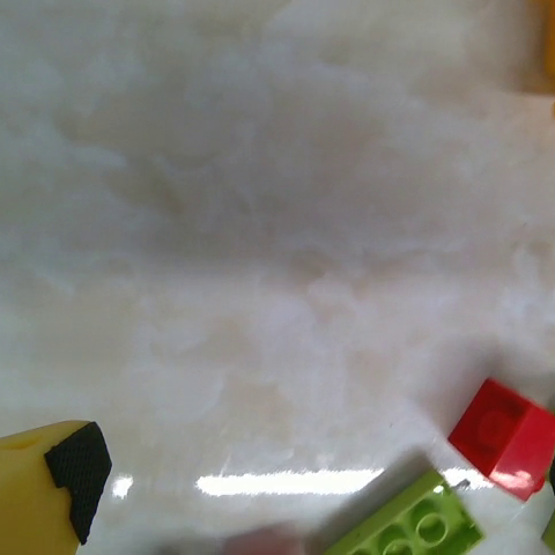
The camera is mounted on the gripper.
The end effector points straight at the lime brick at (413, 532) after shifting three centimetres right and nine centimetres down.
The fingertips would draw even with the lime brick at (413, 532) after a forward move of five centimetres.
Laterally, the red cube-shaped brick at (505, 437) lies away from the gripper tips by six centimetres right.
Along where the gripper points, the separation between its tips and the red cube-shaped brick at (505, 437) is five centimetres.
